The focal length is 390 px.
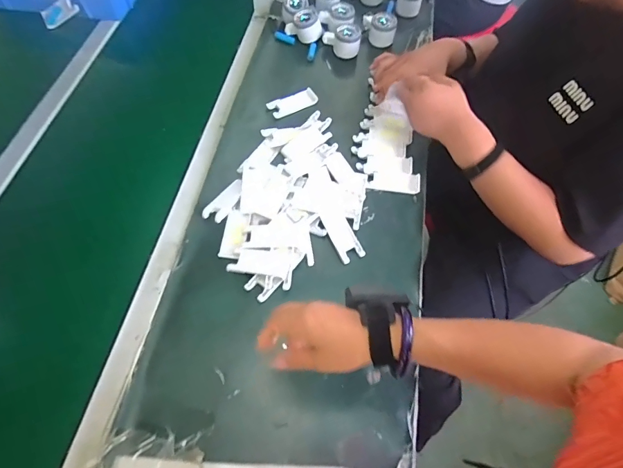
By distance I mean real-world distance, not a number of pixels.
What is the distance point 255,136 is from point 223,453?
53.6 cm

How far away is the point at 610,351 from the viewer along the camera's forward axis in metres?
0.336

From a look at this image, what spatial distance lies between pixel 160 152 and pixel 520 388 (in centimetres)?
78.6

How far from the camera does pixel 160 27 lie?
1.056 metres

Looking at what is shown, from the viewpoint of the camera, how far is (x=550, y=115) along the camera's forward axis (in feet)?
2.156

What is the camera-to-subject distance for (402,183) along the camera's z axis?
726 millimetres

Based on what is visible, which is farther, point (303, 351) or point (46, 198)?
point (46, 198)

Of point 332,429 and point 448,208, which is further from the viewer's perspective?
point 448,208

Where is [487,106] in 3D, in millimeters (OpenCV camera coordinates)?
(339, -246, 746)

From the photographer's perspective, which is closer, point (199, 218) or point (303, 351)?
point (303, 351)

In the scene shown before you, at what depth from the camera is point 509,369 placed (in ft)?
1.150

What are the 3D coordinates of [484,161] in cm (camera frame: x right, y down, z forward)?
(29.8, -12.5, 66.9)

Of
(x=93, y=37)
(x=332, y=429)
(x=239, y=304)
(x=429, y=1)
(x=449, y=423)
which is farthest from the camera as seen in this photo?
(x=449, y=423)

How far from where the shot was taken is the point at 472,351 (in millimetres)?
363

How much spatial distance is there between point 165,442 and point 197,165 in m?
0.460

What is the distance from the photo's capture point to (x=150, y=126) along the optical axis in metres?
0.856

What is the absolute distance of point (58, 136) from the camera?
777 mm

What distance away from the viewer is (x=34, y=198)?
72.8 centimetres

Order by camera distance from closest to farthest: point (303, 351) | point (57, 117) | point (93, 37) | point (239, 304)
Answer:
point (303, 351) < point (239, 304) < point (57, 117) < point (93, 37)

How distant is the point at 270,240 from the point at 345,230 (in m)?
0.130

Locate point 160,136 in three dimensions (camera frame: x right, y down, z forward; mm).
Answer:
(-334, -215, 856)

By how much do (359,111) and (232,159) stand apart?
0.288 meters

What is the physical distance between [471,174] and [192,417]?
1.946ft
